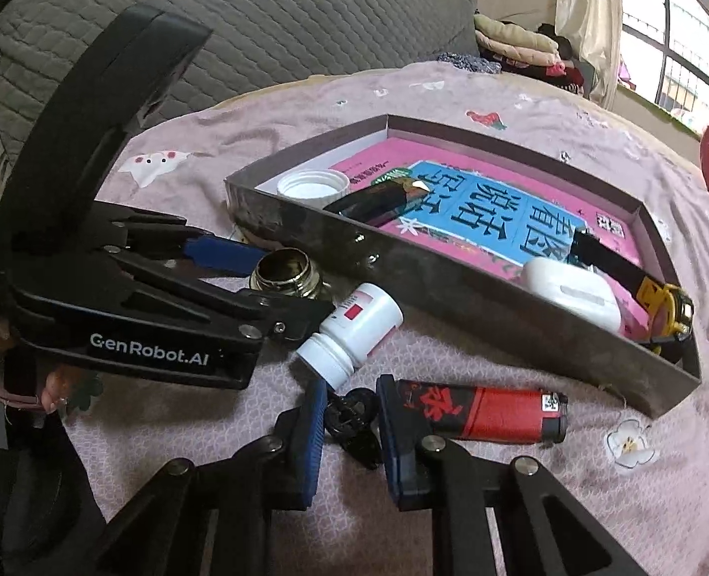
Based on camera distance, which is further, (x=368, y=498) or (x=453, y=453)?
(x=368, y=498)

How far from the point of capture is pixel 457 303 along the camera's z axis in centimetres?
13.3

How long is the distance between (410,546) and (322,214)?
0.150 meters

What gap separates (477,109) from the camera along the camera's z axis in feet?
1.464

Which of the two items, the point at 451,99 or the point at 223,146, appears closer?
the point at 223,146

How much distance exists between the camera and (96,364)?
0.056 metres

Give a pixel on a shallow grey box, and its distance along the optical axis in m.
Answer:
[455, 286], 0.127 m

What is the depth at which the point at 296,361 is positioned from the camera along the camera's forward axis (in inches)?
5.35

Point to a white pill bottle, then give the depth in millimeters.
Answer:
[350, 331], 127 millimeters

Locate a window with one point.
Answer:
(679, 57)

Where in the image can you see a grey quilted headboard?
(281, 22)

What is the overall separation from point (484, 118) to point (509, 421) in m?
0.479

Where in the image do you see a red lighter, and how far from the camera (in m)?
(485,414), 0.110 m

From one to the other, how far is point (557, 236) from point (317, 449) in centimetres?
21.1

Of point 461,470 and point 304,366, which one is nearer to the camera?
point 461,470

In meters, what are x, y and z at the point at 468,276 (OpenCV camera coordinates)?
(0.047, -0.005, 0.120)

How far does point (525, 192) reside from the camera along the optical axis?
0.238 meters

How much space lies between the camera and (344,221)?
0.142 meters

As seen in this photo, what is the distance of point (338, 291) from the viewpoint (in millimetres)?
163

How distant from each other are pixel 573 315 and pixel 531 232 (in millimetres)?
112

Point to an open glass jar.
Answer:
[285,271]

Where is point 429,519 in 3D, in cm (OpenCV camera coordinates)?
(2.8, 8.4, 8.6)

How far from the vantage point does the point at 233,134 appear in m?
0.351
